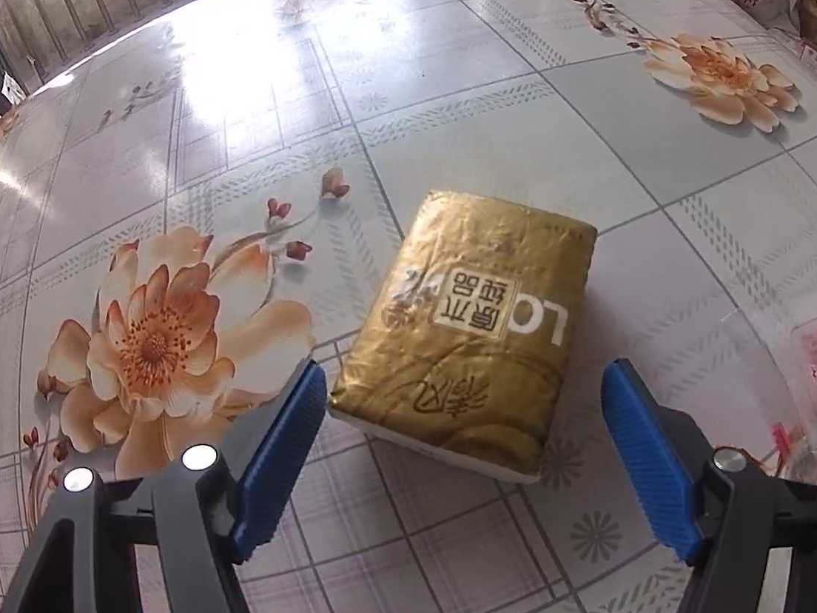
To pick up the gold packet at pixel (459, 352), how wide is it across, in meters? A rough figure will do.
0.05 m
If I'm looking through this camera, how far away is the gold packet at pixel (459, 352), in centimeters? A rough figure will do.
11 cm
